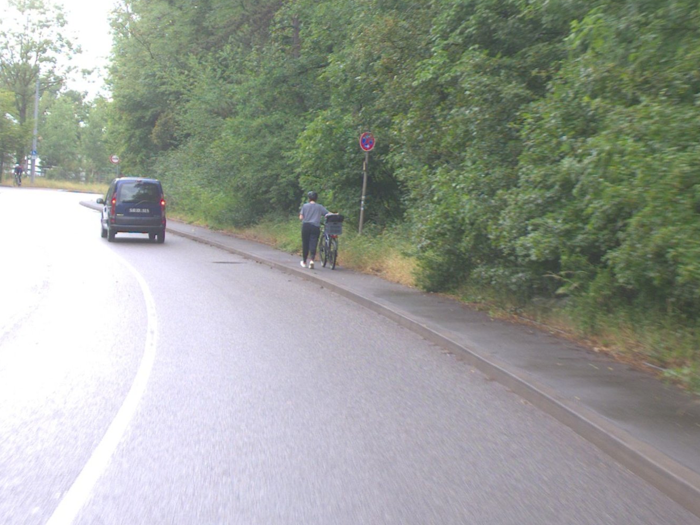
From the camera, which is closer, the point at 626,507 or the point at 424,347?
the point at 626,507

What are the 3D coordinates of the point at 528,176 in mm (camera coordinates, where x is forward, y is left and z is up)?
(22409, -2202, 1058)

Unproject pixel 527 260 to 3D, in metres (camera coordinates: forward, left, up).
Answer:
(23.04, -2.25, 0.03)

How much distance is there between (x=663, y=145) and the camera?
1669 cm

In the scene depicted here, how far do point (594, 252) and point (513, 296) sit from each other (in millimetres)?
5229

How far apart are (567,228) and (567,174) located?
0.94 m

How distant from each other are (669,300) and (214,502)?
10020mm

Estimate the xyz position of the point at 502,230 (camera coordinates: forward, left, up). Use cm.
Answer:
(2312, -194, 41)

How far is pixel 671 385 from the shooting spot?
1458 centimetres

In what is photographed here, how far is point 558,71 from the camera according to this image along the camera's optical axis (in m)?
21.2

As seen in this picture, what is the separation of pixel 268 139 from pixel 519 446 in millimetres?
38468

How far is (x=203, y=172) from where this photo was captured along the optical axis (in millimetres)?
72586

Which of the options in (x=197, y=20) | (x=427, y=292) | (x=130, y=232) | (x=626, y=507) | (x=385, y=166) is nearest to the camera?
(x=626, y=507)

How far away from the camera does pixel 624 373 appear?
15615 mm

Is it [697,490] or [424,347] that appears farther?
[424,347]

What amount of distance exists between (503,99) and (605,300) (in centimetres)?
650

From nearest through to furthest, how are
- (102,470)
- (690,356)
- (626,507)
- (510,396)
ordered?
(626,507)
(102,470)
(510,396)
(690,356)

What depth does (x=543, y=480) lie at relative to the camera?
33.9ft

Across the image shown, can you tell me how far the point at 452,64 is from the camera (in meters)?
24.3

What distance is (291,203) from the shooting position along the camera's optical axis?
56526 millimetres

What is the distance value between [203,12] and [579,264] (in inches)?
1981

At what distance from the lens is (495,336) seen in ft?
64.6

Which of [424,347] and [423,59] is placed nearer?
[424,347]
